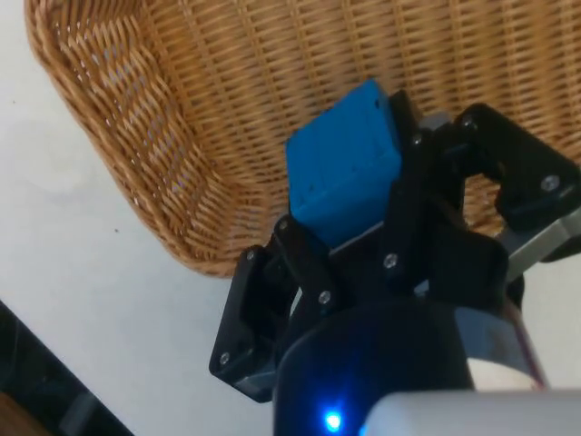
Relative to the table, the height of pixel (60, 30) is 61 mm.
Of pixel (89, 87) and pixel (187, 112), pixel (89, 87) is higher.
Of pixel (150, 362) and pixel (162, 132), pixel (150, 362) is lower.
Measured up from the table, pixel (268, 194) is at 16 mm.
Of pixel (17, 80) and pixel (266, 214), pixel (17, 80) is lower.
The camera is 302 mm above the table.
